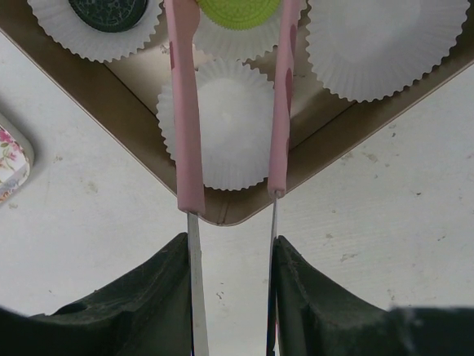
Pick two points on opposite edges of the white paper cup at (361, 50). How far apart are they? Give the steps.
Physical size ≈ 7.0 cm
Edges: (307, 50), (449, 50)
Size in pixels = 449 - 307 = 142 px
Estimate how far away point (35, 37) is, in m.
0.183
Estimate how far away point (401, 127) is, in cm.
22.8
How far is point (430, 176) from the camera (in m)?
0.243
